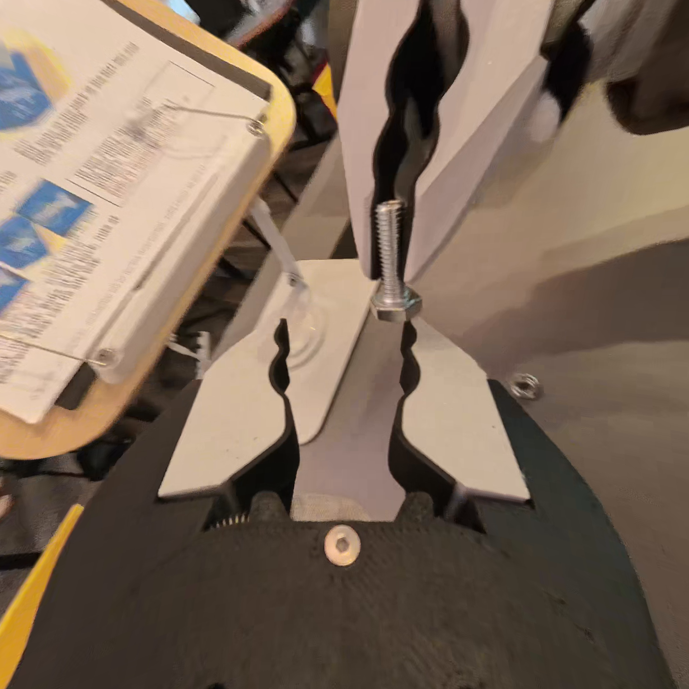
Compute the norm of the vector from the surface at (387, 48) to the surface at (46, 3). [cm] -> 30.4 centimeters.
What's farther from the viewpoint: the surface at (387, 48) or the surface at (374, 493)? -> The surface at (374, 493).
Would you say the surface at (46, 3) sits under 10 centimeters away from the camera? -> No.
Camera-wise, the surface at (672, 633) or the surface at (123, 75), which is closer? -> The surface at (672, 633).
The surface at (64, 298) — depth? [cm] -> 18.7 centimeters.
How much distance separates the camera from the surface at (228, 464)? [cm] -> 6.6 centimeters.
